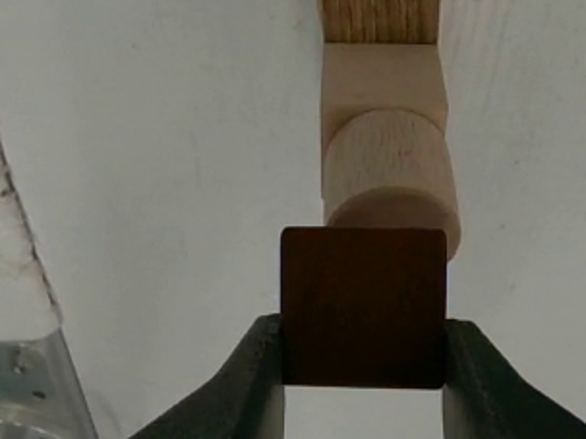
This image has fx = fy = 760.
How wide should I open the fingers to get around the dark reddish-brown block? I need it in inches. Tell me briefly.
Close to 1.1 inches.
